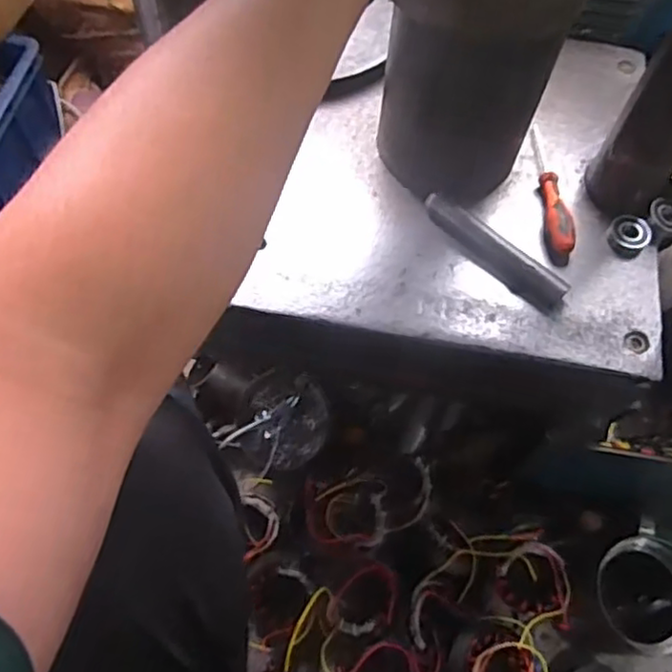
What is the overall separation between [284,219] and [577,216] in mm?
272

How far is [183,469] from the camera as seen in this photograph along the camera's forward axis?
18.73 inches

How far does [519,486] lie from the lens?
88.4 centimetres

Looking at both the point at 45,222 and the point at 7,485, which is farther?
the point at 45,222

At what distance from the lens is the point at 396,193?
600mm

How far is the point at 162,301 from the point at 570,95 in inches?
22.83

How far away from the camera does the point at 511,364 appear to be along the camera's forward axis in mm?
709

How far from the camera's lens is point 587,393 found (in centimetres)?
60.3

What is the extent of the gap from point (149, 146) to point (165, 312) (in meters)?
0.06

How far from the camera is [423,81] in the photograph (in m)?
0.51

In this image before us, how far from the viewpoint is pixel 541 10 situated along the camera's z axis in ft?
1.36

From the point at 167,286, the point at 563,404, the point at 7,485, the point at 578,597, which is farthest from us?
the point at 578,597

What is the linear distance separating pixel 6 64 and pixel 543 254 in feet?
2.48

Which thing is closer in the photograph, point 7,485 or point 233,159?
point 7,485

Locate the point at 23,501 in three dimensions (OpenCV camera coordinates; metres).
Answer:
(-0.096, 0.051, 0.206)

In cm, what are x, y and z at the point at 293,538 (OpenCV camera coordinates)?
(-5.5, 26.1, 86.7)

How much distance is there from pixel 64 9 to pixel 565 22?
2.832 feet

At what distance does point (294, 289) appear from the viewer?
55.1 centimetres

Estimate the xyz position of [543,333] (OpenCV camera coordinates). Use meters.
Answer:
(0.171, -0.002, 0.544)

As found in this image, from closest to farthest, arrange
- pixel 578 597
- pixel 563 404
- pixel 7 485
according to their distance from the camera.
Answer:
pixel 7 485 → pixel 563 404 → pixel 578 597

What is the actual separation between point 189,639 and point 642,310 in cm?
43.5

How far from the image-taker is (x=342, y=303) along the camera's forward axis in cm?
54.9

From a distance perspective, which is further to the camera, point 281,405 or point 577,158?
point 281,405
